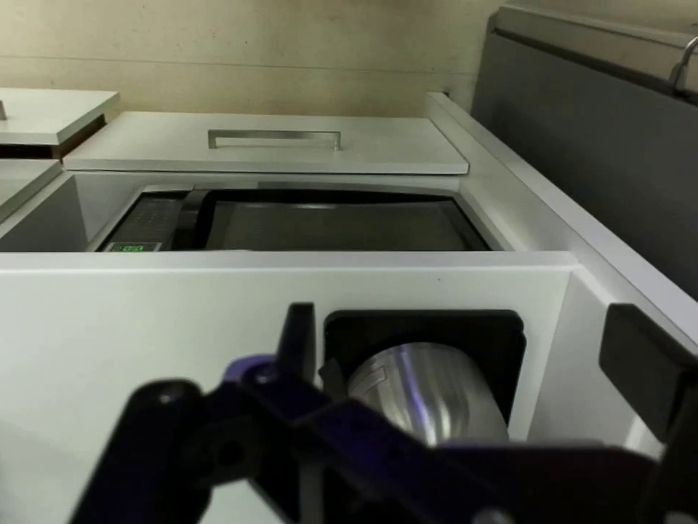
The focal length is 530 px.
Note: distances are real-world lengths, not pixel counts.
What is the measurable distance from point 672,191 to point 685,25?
21.5 centimetres

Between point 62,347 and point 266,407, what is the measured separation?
1.753 ft

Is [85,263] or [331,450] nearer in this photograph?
[331,450]

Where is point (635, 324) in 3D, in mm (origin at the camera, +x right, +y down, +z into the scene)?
(76, 17, 141)

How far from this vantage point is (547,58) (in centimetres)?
93.8

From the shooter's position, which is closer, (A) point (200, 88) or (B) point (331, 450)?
(B) point (331, 450)

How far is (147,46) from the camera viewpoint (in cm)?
125.4

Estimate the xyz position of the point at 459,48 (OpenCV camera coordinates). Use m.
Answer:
(0.271, -0.524, 1.306)

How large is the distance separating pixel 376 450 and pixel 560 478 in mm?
31

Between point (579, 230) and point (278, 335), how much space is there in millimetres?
345

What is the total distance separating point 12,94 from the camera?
1.149m

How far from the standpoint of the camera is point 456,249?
2.397 ft

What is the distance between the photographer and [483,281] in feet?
1.826

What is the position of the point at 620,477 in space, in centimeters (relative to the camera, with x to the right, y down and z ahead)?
(4.5, 3.6, 8.7)

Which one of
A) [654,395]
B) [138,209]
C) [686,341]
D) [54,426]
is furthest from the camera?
[138,209]

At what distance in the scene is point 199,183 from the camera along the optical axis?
36.10 inches

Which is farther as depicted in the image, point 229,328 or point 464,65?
point 464,65

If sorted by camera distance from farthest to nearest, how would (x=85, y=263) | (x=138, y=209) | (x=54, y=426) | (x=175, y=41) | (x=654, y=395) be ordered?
(x=175, y=41)
(x=138, y=209)
(x=54, y=426)
(x=85, y=263)
(x=654, y=395)

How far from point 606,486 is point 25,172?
0.942 metres

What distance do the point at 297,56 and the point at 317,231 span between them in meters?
0.688

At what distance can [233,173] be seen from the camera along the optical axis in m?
0.920

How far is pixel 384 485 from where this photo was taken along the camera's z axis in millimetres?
78

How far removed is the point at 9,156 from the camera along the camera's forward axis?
0.908 meters
